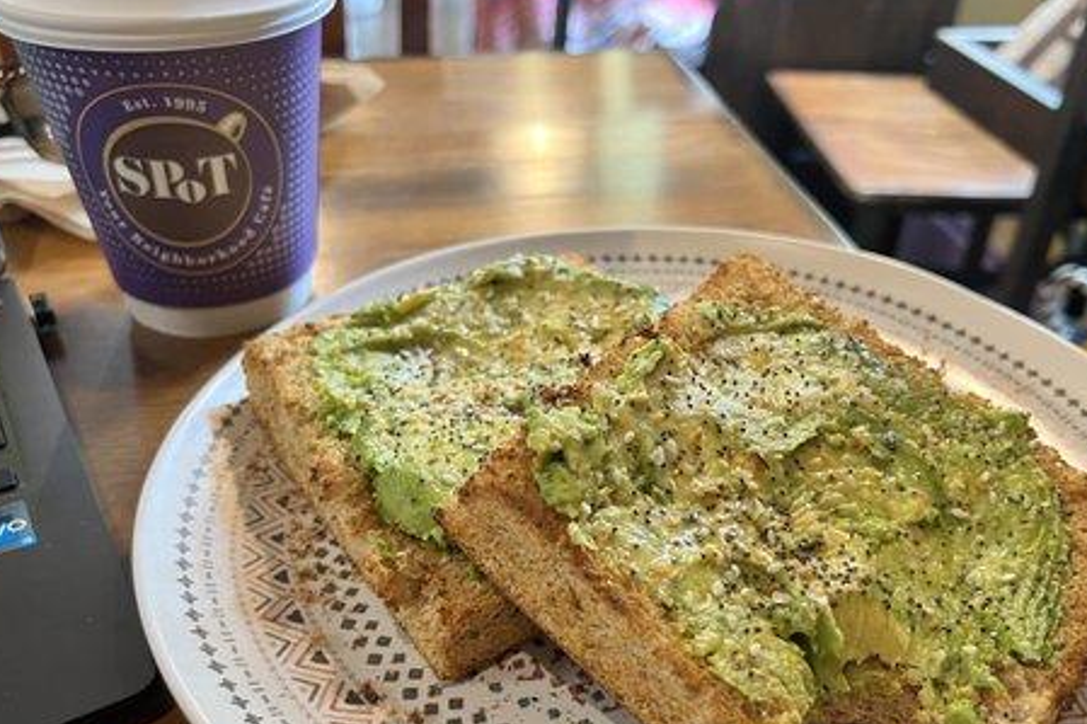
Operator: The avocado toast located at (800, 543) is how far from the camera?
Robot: 11.2 inches.
